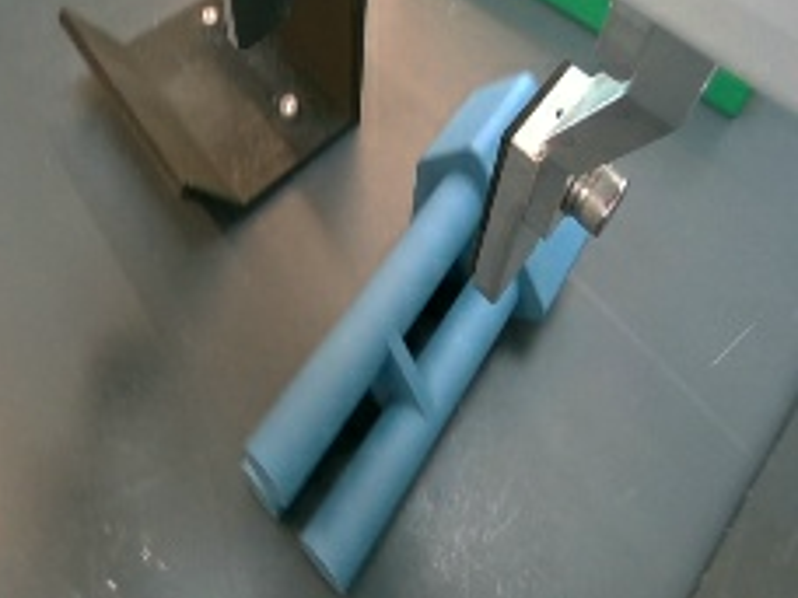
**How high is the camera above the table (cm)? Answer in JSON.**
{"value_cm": 20.6}

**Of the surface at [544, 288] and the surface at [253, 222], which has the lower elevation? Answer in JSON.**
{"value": "surface at [253, 222]"}

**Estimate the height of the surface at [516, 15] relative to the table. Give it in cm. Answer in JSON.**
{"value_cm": 0.0}

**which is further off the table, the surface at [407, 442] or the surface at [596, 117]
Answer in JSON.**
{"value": "surface at [596, 117]"}

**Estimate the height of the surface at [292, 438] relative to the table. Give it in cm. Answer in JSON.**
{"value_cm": 4.9}

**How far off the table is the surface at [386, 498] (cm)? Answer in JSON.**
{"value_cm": 2.4}

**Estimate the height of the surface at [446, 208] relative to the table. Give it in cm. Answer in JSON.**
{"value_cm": 5.2}

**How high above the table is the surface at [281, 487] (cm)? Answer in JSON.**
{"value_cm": 4.5}

